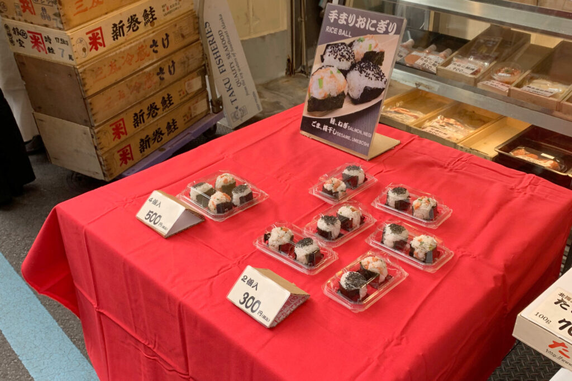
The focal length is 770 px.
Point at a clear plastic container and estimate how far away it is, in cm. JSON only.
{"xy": [206, 196], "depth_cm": 156.1}
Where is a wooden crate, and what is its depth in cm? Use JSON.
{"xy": [108, 101], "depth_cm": 227.6}
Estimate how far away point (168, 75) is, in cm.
251.4
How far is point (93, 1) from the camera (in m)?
2.166
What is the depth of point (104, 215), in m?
1.544
